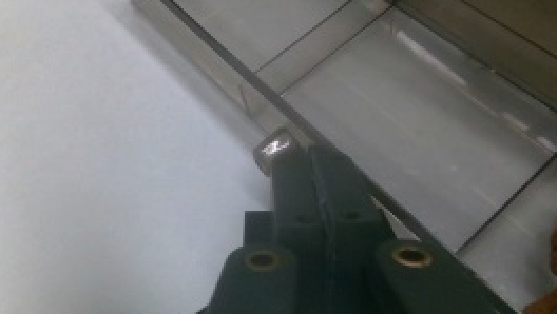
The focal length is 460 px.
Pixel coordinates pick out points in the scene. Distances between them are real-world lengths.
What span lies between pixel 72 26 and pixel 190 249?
4.21 inches

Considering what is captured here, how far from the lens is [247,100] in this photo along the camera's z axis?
14.9 centimetres

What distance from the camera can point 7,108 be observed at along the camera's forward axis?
0.525 feet

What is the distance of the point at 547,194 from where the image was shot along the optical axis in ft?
0.413

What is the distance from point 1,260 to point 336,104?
0.112m

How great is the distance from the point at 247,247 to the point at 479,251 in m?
0.075

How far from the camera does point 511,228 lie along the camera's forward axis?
12.3 cm

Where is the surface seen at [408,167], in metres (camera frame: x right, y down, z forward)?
(0.038, 0.003, 0.134)

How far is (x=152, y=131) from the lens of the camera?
149 mm

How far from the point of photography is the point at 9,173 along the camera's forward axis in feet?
0.481

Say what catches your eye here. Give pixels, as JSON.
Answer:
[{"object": "small clear knob", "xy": [275, 150]}]

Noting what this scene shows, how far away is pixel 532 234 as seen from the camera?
0.398ft

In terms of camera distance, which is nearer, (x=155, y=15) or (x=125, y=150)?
(x=125, y=150)

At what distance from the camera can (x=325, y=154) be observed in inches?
3.86

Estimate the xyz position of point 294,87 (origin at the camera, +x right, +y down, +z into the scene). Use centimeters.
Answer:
(0.5, -2.3, 15.2)

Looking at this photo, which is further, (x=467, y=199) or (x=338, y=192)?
(x=467, y=199)

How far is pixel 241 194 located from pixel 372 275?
0.231 ft

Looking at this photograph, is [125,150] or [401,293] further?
[125,150]
